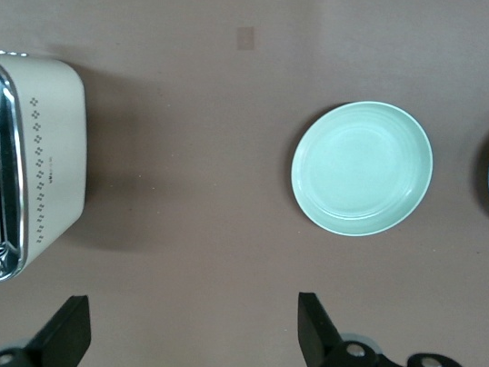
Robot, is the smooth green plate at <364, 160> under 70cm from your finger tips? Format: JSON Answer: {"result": true}
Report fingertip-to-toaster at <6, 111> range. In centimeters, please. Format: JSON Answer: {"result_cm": 28.0}
